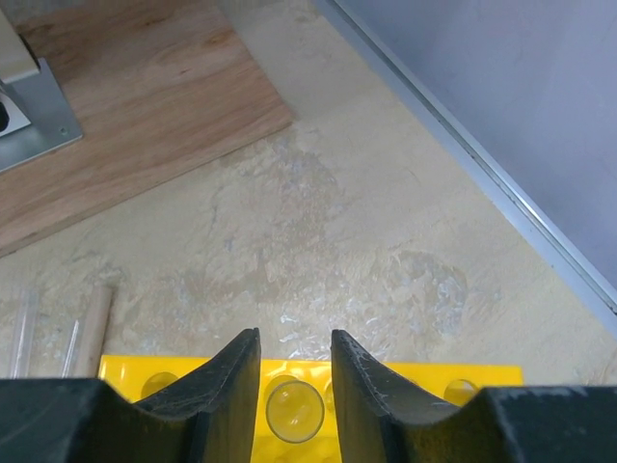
[request] Between the point at (291, 179) and the point at (89, 69), how far is it (mm)?
[reply] About 214 mm, straight-line.
[request] Determine the distance from the point at (334, 262) to the point at (380, 311). Use mm.
[reply] Just about 53 mm.
[request] Can you tell how far the point at (445, 288) is from the camera (mm)?
[reply] I'd estimate 342 mm.
[request] How much is the distance from the point at (445, 288) to the point at (491, 314) (mm)?
[reply] Straight line: 41 mm.
[request] Looking at this photo, what's the depth of the point at (291, 179) (mm)?
[reply] Its depth is about 369 mm.
[request] How far into the scene is the point at (95, 281), counting from the camera (mm)?
[reply] Looks like 322 mm.
[request] As seen in the photo, which lies farther from the camera: the point at (89, 69) or the point at (380, 311)?
[reply] My answer is the point at (89, 69).
[request] How far away does the point at (491, 314) sit from the point where this was shot (mm)?
[reply] I'd say 337 mm.
